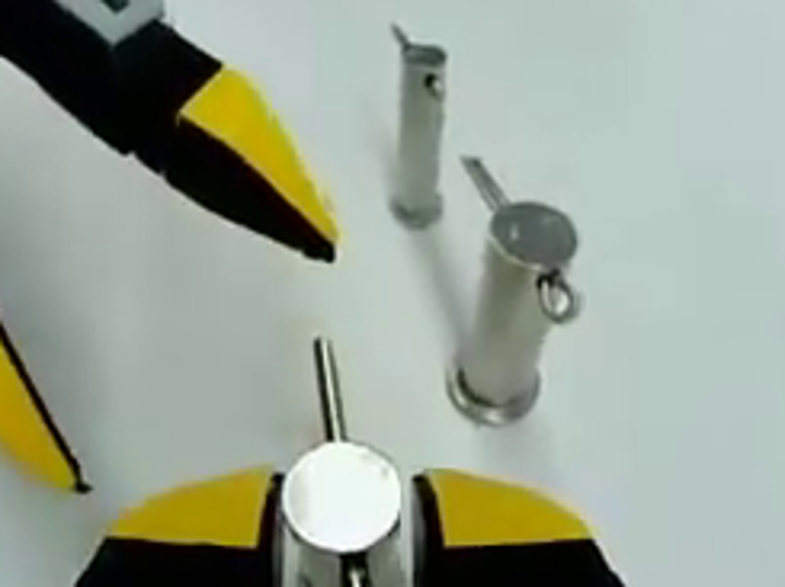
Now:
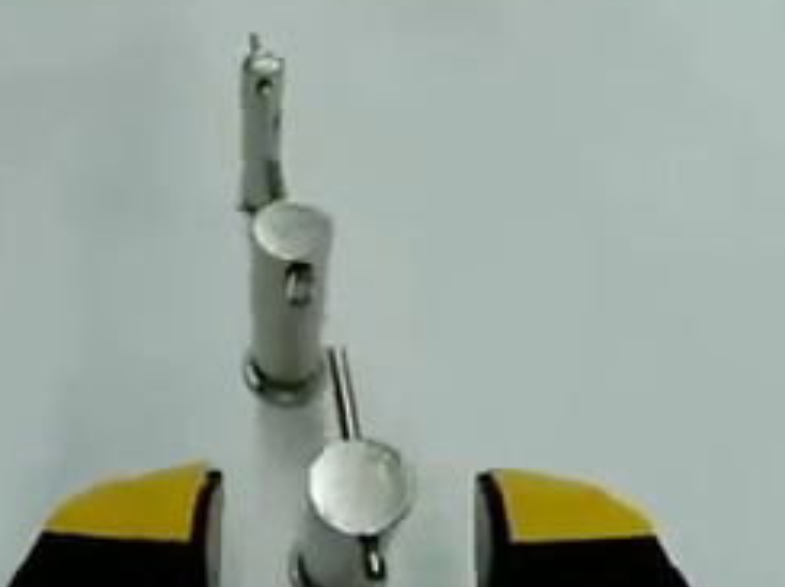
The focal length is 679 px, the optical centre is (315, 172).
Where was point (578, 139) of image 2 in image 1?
[699, 108]
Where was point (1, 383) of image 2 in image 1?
[163, 459]
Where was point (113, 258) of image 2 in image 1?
[261, 297]
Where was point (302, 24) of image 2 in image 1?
[394, 19]
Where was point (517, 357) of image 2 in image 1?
[705, 341]
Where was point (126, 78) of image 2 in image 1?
hidden
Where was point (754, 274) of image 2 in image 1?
out of view
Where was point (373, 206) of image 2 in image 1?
[526, 203]
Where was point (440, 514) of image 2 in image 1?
[671, 518]
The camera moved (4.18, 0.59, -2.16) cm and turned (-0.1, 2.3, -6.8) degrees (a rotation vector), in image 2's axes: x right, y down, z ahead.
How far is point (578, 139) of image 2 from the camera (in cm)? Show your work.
In image 1: (699, 108)
Lens distortion: too large to triangulate
Estimated depth ≈ 29.8 cm
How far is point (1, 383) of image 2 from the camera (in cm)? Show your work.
In image 1: (163, 459)
Lens distortion: too large to triangulate
Estimated depth ≈ 19.2 cm
